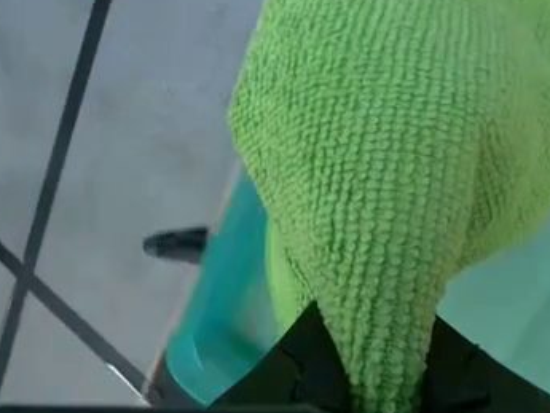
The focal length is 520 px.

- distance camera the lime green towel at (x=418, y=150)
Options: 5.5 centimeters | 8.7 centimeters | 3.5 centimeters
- 8.7 centimeters
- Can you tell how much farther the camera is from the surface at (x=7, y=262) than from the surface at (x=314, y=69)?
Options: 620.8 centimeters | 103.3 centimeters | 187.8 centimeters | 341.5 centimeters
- 187.8 centimeters
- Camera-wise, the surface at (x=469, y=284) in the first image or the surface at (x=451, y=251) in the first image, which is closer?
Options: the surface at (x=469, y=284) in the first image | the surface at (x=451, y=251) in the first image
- the surface at (x=451, y=251) in the first image
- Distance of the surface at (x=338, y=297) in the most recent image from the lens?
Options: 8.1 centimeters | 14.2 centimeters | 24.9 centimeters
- 8.1 centimeters
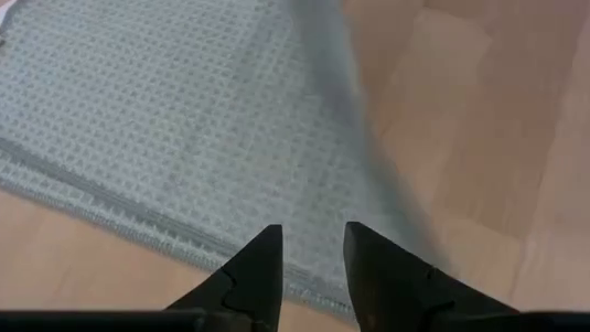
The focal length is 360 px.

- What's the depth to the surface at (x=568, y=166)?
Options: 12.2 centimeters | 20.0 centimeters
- 20.0 centimeters
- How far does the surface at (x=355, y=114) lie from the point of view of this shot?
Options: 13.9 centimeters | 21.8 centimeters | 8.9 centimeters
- 21.8 centimeters
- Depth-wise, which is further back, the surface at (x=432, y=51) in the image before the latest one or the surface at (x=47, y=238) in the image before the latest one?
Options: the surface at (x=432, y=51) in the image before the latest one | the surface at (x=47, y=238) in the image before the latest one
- the surface at (x=47, y=238) in the image before the latest one
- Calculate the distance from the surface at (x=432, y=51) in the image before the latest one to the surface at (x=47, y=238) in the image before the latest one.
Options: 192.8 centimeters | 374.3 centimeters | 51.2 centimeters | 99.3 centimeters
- 192.8 centimeters
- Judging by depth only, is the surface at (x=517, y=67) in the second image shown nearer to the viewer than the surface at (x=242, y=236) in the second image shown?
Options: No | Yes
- No
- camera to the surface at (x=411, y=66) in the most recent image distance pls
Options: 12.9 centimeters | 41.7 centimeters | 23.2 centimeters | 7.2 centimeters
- 23.2 centimeters
